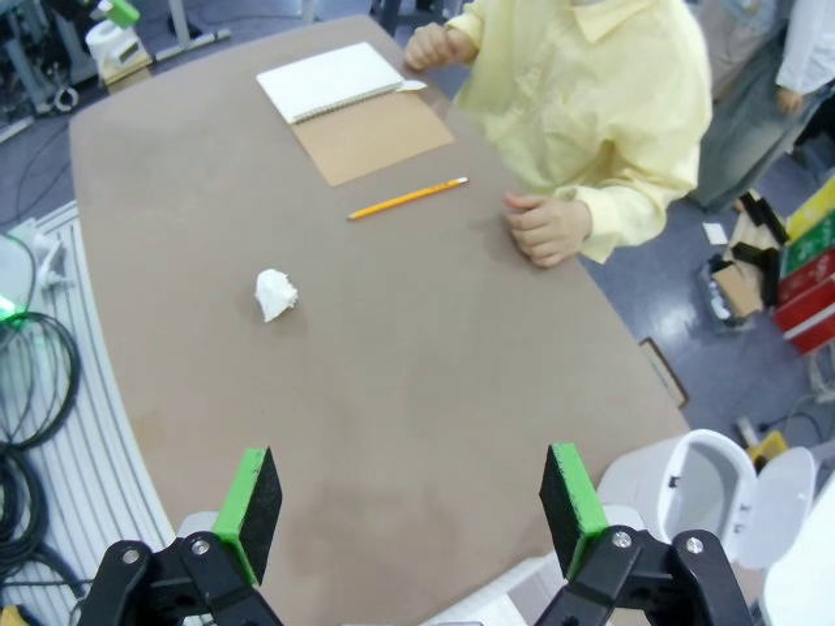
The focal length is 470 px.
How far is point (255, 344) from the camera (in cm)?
51.0
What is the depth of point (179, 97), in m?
0.645
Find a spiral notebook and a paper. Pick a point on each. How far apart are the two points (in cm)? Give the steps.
Spiral notebook: pixel (346, 110), depth ≈ 66.7 cm
Paper: pixel (277, 296), depth ≈ 49.9 cm
Offset in the image plane ≈ 30.0 cm
Depth offset = 66.7 − 49.9 = 16.8 cm
Total distance = √(offset in the image plane² + depth offset²) = √(30.0² + 16.8²) = 34.4 cm
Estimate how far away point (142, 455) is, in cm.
44.0
